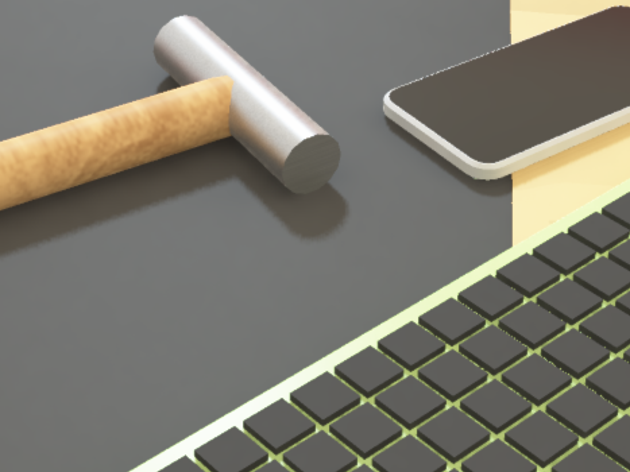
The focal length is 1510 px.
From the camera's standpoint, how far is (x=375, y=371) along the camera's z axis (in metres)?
0.485

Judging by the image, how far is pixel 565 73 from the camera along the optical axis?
0.651m

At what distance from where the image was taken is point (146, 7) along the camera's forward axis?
0.716 metres

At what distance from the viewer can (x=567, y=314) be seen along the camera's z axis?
1.666 feet

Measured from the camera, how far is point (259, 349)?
520 millimetres

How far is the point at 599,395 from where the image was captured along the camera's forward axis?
1.562ft

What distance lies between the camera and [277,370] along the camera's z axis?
0.512m

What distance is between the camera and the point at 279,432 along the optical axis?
1.517 feet
